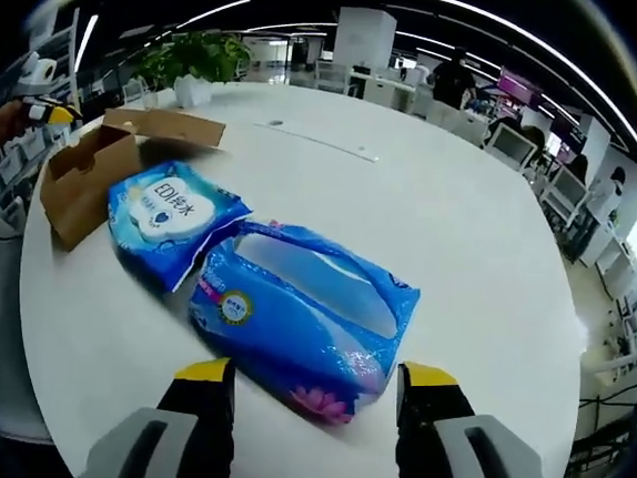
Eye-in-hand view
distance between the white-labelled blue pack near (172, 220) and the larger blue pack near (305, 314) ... 15 cm.
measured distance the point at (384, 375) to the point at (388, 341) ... 2 cm.
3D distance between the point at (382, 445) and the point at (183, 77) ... 93 cm.
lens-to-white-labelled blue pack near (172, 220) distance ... 18 cm.
